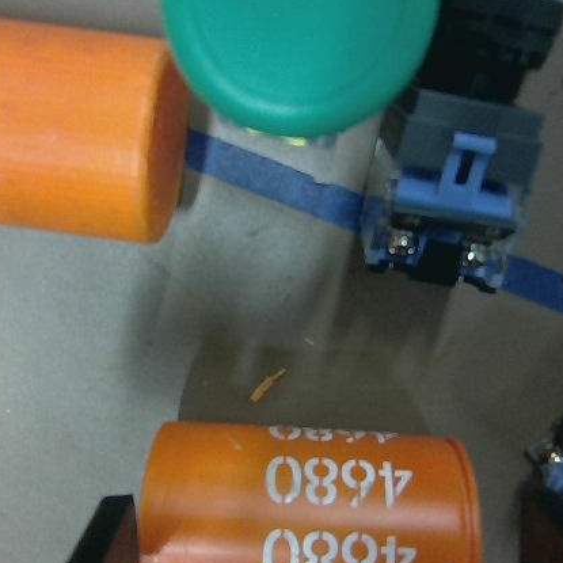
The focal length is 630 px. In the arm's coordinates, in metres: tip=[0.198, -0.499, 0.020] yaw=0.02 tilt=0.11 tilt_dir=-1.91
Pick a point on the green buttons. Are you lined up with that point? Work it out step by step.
Green buttons: pixel (297, 34)
Where the gripper would land: (322, 506)
Offset right in the image ≈ -0.004 m
Offset up in the image ≈ 0.105 m
Image right, in the arm's axes = (cos(yaw), sin(yaw)) = (cos(0.02), sin(0.02)) = (1.000, 0.020)
Image up, in the arm's axes = (-sin(yaw), cos(yaw)) = (-0.020, 1.000)
Move = offset right × image right + offset up × image up = -0.004 × (1.000, 0.020) + 0.105 × (-0.020, 1.000) = (-0.006, 0.105) m
New position = tip + move = (0.198, -0.499) + (-0.006, 0.105) = (0.192, -0.394) m
Length of the move = √((-0.006)² + 0.105²) = 0.105 m
Lined up (within 0.02 m)? 0.105 ≥ 0.02, so no
